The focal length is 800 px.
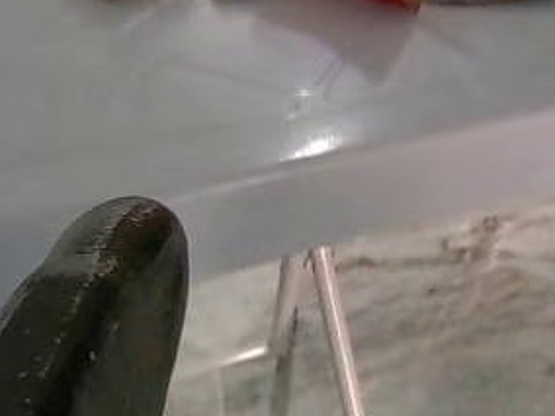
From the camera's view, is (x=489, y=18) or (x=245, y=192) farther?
(x=489, y=18)

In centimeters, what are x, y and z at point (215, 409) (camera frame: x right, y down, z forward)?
(-8.7, 29.2, 118.4)

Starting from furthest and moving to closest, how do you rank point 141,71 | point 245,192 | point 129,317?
point 141,71, point 245,192, point 129,317

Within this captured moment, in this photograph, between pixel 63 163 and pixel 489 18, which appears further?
pixel 489 18

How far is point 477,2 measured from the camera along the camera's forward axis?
1.427 ft

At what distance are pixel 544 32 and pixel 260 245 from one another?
0.20 m

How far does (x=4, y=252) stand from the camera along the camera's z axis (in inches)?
11.09

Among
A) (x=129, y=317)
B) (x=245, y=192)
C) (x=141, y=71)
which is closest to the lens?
(x=129, y=317)

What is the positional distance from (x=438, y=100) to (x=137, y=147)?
0.13 m

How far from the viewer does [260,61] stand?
0.39 metres

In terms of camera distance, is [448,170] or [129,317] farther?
[448,170]

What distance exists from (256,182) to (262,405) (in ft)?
3.05

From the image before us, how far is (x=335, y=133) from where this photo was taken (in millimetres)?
325

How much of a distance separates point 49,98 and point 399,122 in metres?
0.16

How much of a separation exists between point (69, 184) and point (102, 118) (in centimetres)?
5.2

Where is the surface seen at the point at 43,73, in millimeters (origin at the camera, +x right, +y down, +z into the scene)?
(-112, -65, 393)

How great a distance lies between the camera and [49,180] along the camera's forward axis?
30.9 centimetres

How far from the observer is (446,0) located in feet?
1.43

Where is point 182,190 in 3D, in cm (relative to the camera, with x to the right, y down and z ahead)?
(-3.4, -0.7, 29.7)

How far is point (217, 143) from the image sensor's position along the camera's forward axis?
1.066ft

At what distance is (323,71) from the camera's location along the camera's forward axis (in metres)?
0.38

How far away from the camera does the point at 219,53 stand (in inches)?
15.64

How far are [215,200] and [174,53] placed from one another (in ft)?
0.43
